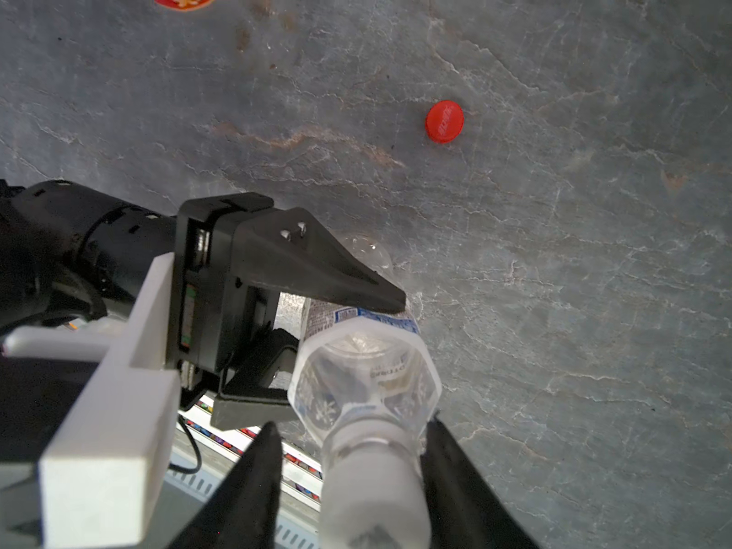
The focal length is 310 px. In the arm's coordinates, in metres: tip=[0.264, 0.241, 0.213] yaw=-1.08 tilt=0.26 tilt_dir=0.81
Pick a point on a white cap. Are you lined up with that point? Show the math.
White cap: at (370, 498)
Spot straight below the gripper: (352, 442)
Gap right in the picture ≈ 0.006 m
Gap up in the picture ≈ 0.005 m, after correcting for the viewing angle (in raw pixels, the point is below the landing spot)
Picture right, in the arm's axes = (cos(yaw), sin(yaw)) = (cos(-1.08), sin(-1.08)) = (0.471, -0.882)
Picture up, in the arm's axes = (-sin(yaw), cos(yaw)) = (0.882, 0.471)
Move = gap right × picture right + gap up × picture up = 0.006 × (0.471, -0.882) + 0.005 × (0.882, 0.471) = (0.007, -0.003) m
Goal = tip + move = (0.264, 0.241) + (0.007, -0.003) = (0.271, 0.238) m
Length of the move = √(0.007² + (-0.003)²) = 0.008 m
Lined up (within 0.02 m)? 0.008 < 0.02, so yes
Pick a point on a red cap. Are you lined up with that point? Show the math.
Red cap: at (445, 121)
Spot straight below the gripper: (352, 442)
Gap right in the picture ≈ 0.057 m
Gap up in the picture ≈ 0.124 m
Picture right, in the arm's axes = (cos(yaw), sin(yaw)) = (cos(-1.08), sin(-1.08)) = (0.471, -0.882)
Picture up, in the arm's axes = (-sin(yaw), cos(yaw)) = (0.882, 0.471)
Move = gap right × picture right + gap up × picture up = 0.057 × (0.471, -0.882) + 0.124 × (0.882, 0.471) = (0.136, 0.008) m
Goal = tip + move = (0.264, 0.241) + (0.136, 0.008) = (0.400, 0.249) m
Length of the move = √(0.136² + 0.008²) = 0.136 m
Lined up (within 0.02 m)? 0.136 ≥ 0.02, so no
